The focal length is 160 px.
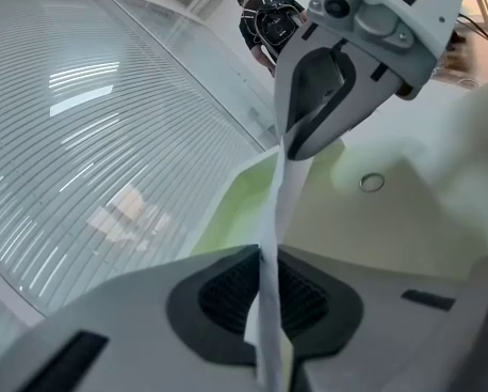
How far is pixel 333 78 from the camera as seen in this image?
107 millimetres

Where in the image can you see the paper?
[274, 216]

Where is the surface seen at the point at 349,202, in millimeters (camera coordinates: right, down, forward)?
(130, 12, 178)

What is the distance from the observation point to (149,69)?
50.1 cm

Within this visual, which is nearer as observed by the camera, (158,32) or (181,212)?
(181,212)

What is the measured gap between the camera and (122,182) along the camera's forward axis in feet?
1.068

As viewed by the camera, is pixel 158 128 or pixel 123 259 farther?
pixel 158 128

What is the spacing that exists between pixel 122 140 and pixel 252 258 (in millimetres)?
443

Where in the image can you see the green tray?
[234, 205]

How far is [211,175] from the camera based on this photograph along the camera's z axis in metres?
0.559

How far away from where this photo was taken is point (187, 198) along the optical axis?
0.446 m

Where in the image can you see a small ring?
(372, 180)

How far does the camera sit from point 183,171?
473 mm

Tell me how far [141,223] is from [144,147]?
0.213 meters

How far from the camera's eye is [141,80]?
0.453 metres

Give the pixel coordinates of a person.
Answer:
[274,25]

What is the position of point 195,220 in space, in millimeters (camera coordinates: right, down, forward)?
(-132, 68, 438)

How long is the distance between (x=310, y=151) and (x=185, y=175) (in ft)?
1.405

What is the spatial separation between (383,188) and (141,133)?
0.553 meters

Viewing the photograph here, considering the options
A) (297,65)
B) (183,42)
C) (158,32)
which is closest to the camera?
(297,65)

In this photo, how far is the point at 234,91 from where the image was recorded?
1.042 meters
